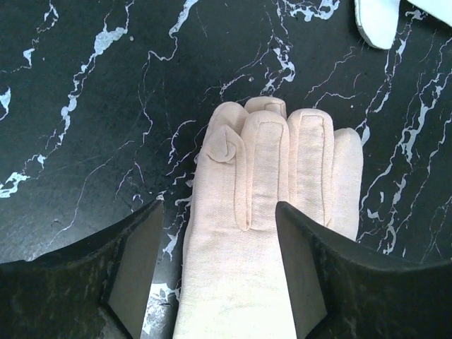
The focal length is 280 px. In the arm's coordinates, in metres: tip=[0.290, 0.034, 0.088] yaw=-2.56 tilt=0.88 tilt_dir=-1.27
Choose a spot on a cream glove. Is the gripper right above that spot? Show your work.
Cream glove: pixel (234, 294)
Where the gripper would land: (199, 196)
Offset right in the image ≈ 0.027 m
Offset up in the image ≈ -0.074 m
Image right, in the arm's axes = (cos(yaw), sin(yaw)) = (cos(-2.56), sin(-2.56)) = (-0.836, -0.549)
Image up, in the arm's axes = (-sin(yaw), cos(yaw)) = (0.549, -0.836)
Move = offset right × image right + offset up × image up = 0.027 × (-0.836, -0.549) + (-0.074) × (0.549, -0.836) = (-0.063, 0.047) m
New position = tip + move = (0.290, 0.034) + (-0.063, 0.047) = (0.227, 0.081) m
Length of the move = √((-0.063)² + 0.047²) = 0.079 m
Lined up (within 0.02 m)? 0.079 ≥ 0.02, so no
